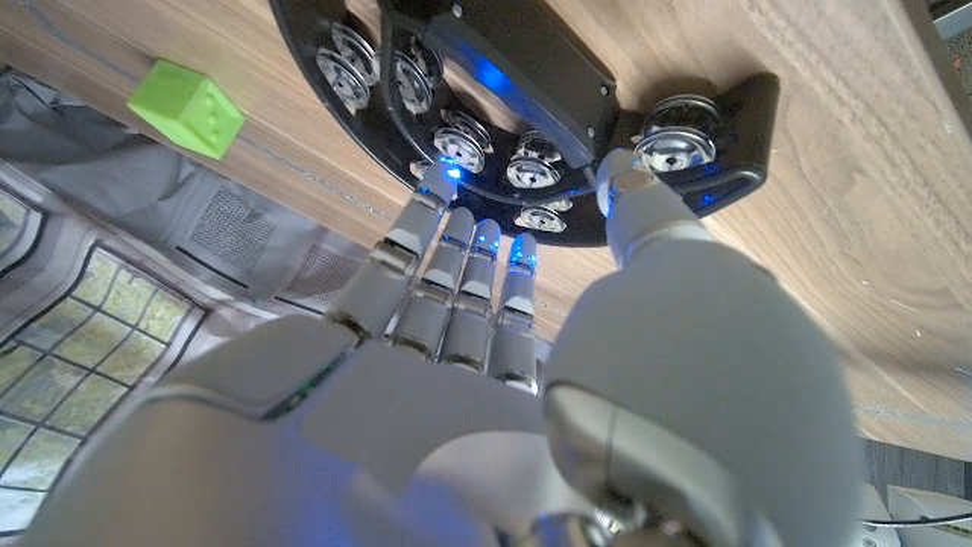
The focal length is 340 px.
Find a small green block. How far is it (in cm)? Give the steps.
Location: (176, 99)
Edge pixels: (167, 137), (210, 80)
Size in pixels = √((210 − 167)² + (137 − 80)²) = 71 px
Actual size ≈ 7.1 cm
Depth = focal length × actual size ÷ size in pixels = 340 × 7.1 ÷ 71 = 34.0 cm
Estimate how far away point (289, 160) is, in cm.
43.8
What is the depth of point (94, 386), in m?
0.493
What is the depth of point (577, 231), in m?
0.253
